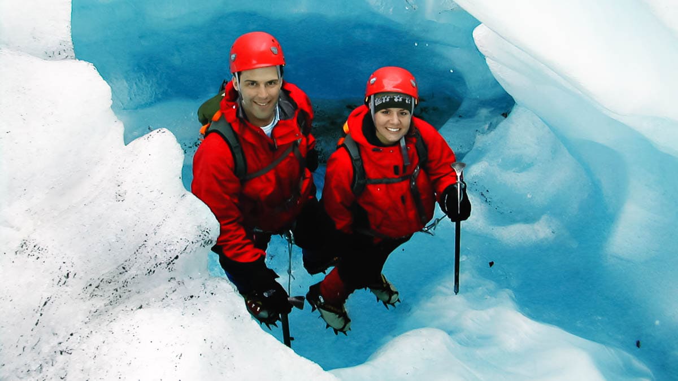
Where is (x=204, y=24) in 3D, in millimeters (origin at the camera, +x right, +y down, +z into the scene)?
(-770, -953, 3117)

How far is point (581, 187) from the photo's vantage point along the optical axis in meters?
2.64

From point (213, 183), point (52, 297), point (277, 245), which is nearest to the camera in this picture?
point (52, 297)

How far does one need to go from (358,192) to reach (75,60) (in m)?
1.06

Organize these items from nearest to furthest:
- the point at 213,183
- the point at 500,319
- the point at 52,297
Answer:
the point at 52,297 < the point at 213,183 < the point at 500,319

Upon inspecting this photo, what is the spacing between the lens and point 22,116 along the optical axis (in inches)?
59.2

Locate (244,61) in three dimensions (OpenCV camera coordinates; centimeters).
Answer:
(-32, -43, 183)

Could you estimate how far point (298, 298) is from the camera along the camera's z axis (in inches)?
90.6

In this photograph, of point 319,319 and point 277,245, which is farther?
point 277,245

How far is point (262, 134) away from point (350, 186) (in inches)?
14.9

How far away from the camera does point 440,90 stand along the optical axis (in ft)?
11.2

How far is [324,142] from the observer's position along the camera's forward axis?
138 inches

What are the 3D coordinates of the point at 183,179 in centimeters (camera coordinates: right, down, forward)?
(-98, -7, 344)

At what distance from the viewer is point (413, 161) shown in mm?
2020

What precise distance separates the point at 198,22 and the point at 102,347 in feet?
7.42

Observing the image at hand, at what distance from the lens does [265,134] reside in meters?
1.90

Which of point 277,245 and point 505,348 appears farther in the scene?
point 277,245

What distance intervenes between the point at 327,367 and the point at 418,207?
889 millimetres

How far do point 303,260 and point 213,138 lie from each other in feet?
3.50

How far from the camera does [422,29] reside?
9.99ft

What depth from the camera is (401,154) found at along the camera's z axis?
6.42 ft

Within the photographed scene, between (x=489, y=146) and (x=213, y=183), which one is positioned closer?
(x=213, y=183)

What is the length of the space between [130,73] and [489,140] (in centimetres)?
215
